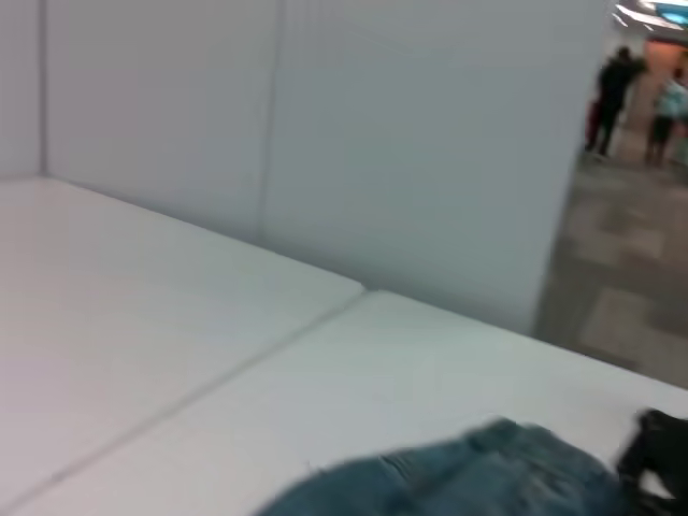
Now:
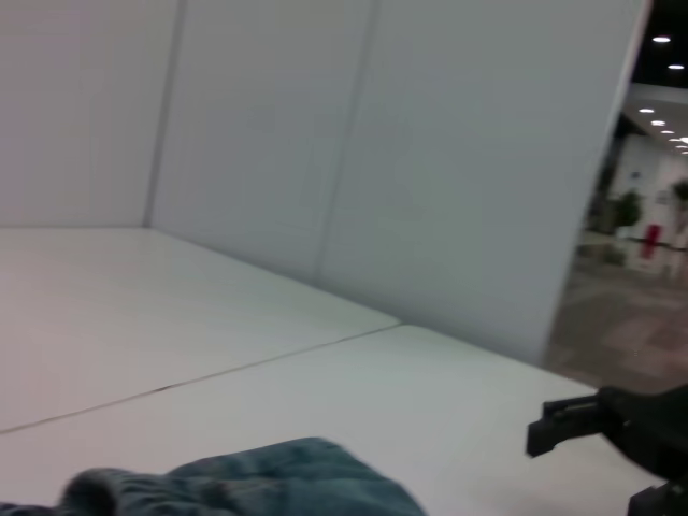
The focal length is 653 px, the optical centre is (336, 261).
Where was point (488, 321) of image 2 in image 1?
[468, 280]
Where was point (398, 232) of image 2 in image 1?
[355, 176]
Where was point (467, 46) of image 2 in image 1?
out of view
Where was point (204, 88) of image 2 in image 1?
out of view
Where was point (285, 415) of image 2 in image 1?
[232, 500]
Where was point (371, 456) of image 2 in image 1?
out of view
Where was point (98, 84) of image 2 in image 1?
out of view
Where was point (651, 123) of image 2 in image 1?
out of view
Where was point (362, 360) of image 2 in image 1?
[327, 366]
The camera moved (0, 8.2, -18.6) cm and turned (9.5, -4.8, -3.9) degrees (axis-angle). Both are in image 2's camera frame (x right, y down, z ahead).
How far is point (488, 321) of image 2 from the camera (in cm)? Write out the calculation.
In image 1: (468, 280)
Lens distortion: small
With the camera's turn undone = (468, 280) rotated by (-9.5, 4.8, 3.9) degrees = (524, 403)
Shift in y = 403 - 321 = 82 px
Pixels from centre = 403 - 261 = 142 px
Depth = (focal length · move down - pixels from centre · move ahead) / shift = (653 · 8.2 - 142 · (-18.6)) / 82 = (5354.6 - (-2641.2)) / 82 = 7995.8 / 82 = 97.5 cm
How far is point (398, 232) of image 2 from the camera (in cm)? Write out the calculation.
In image 1: (355, 176)
Lens distortion: small
With the camera's turn undone = (355, 176) rotated by (-9.5, 4.8, 3.9) degrees = (412, 288)
Shift in y = 288 - 232 = 56 px
Pixels from centre = 288 - 261 = 27 px
Depth = (focal length · move down - pixels from centre · move ahead) / shift = (653 · 8.2 - 27 · (-18.6)) / 56 = (5354.6 - (-502.2)) / 56 = 5856.8 / 56 = 104.6 cm
